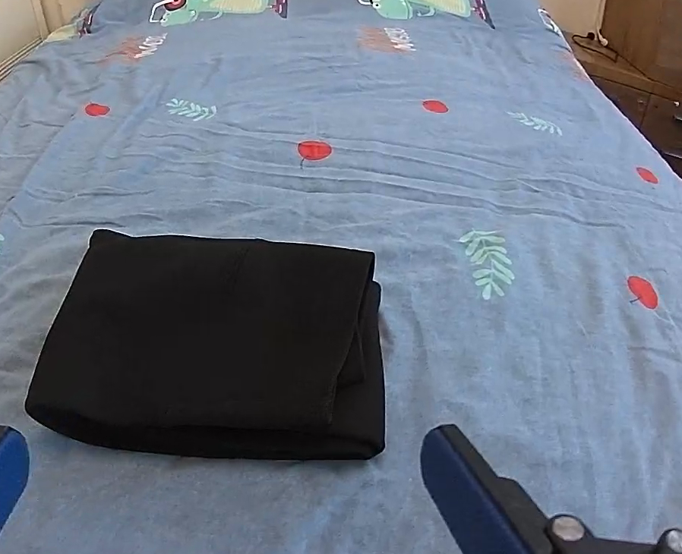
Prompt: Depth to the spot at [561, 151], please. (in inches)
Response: 25.1 in

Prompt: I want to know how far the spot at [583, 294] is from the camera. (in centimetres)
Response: 43.3 cm

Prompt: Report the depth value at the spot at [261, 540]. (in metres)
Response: 0.254 m

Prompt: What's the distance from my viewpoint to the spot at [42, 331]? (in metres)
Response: 0.346 m

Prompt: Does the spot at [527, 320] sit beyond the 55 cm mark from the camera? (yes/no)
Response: no

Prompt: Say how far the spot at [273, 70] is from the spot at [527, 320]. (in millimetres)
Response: 594 mm

